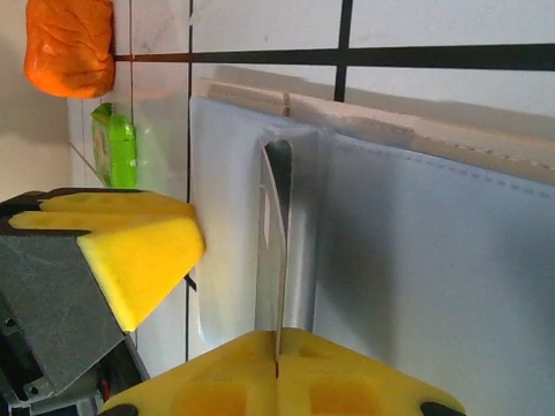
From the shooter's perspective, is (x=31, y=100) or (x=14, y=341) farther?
(x=31, y=100)

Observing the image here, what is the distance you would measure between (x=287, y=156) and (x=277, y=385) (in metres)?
0.055

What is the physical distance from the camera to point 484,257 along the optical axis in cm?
7.5

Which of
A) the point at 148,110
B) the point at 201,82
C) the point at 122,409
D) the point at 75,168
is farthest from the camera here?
the point at 75,168

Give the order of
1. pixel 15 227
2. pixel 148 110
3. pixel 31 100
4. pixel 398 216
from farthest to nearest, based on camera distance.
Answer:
pixel 31 100 → pixel 148 110 → pixel 15 227 → pixel 398 216

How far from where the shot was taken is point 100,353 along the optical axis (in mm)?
145

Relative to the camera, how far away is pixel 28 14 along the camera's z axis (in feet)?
0.927

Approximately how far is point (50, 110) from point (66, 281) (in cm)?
54.0

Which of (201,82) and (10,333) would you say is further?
(201,82)

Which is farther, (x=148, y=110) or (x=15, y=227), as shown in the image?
(x=148, y=110)

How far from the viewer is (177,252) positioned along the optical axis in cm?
15.2

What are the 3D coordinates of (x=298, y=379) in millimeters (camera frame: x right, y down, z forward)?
(3, 26, 71)

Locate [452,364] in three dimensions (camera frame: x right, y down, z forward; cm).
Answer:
(3.1, 2.8, 8.3)

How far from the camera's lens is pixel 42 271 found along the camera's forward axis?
13.7 cm

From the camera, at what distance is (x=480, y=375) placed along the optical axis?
0.078 meters

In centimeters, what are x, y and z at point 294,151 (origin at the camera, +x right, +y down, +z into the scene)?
(0.4, -1.3, 10.7)

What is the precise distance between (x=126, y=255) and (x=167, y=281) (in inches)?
0.68

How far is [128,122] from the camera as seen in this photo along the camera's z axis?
26.5 cm

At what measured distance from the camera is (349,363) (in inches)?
2.99

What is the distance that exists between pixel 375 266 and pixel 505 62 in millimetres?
46

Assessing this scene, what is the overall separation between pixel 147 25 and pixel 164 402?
214mm

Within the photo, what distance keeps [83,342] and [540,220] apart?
0.436 ft

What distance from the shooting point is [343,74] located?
0.105 metres
